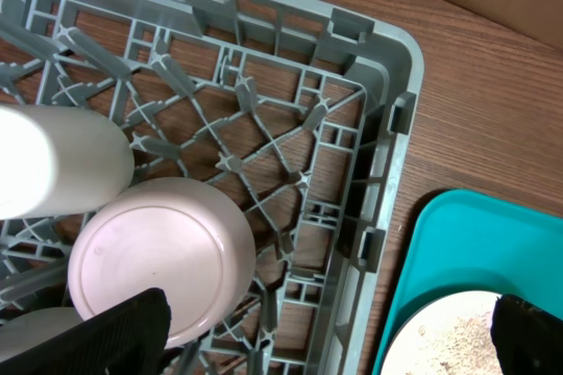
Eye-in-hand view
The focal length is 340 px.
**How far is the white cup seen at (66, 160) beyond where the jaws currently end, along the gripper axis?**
The white cup seen at (66, 160) is 95 millimetres ahead.

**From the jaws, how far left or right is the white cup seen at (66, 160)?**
Should be 140 millimetres left.

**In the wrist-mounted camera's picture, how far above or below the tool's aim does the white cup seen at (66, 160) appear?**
7 millimetres up.

